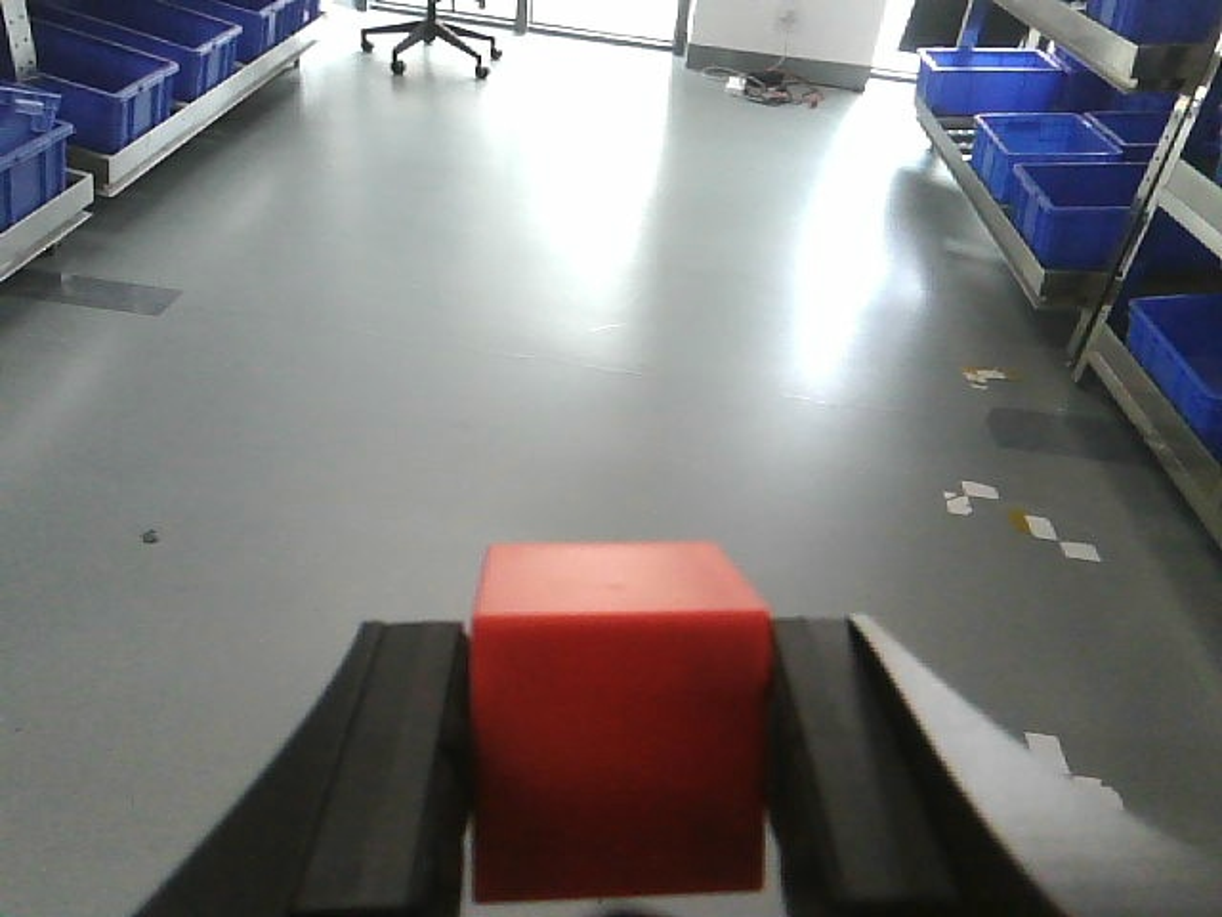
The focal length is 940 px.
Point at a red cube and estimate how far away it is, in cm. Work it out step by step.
Position in the image: (621, 658)
Edges: (474, 723), (764, 719)
Span in pixels = √((764 - 474)² + (723 - 719)²) = 290 px
Actual span ≈ 3.1 cm
Depth = focal length × actual span / span in pixels = 940 × 3.1 / 290 = 10.0 cm
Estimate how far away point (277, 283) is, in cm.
233.0
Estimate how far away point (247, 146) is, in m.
3.09
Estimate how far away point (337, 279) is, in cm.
238.3
